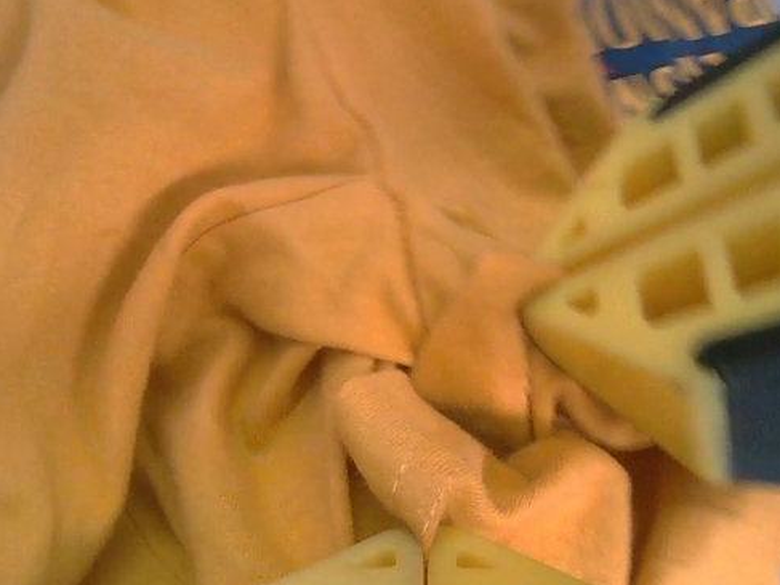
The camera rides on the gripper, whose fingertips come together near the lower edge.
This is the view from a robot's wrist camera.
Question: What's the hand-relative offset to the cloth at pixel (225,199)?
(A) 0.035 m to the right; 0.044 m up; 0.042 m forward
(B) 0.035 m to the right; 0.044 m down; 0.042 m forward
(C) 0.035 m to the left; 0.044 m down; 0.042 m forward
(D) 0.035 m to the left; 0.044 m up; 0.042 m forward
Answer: (D) 0.035 m to the left; 0.044 m up; 0.042 m forward

